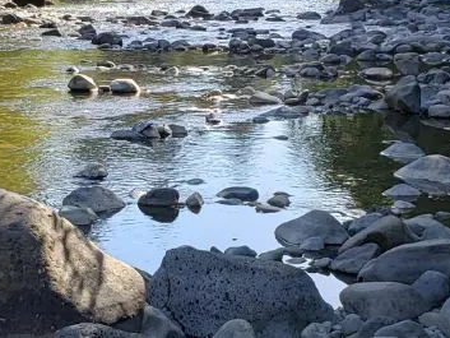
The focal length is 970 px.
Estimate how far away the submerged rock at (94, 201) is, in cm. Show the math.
Edge pixels: (69, 193), (124, 206)
Physical size ≈ 34.7 cm
Size in the image = √((124 − 69)² + (206 − 193)²) = 57 px
Depth = focal length × physical size ÷ size in the image = 970 × 34.7 ÷ 57 = 590.5 cm
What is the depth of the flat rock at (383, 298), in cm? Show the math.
Edge pixels: (339, 301), (425, 301)
Physical size ≈ 35.6 cm
Size in the image = 425 − 339 = 86 px
Depth = focal length × physical size ÷ size in the image = 970 × 35.6 ÷ 86 = 401.5 cm
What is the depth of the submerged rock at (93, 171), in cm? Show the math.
Edge pixels: (74, 174), (107, 174)
Physical size ≈ 22.9 cm
Size in the image = 107 − 74 = 33 px
Depth = focal length × physical size ÷ size in the image = 970 × 22.9 ÷ 33 = 673.1 cm
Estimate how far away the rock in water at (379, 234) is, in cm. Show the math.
Edge pixels: (338, 252), (409, 228)
Physical size ≈ 37.5 cm
Size in the image = √((409 − 338)² + (252 − 228)²) = 75 px
Depth = focal length × physical size ÷ size in the image = 970 × 37.5 ÷ 75 = 485.0 cm
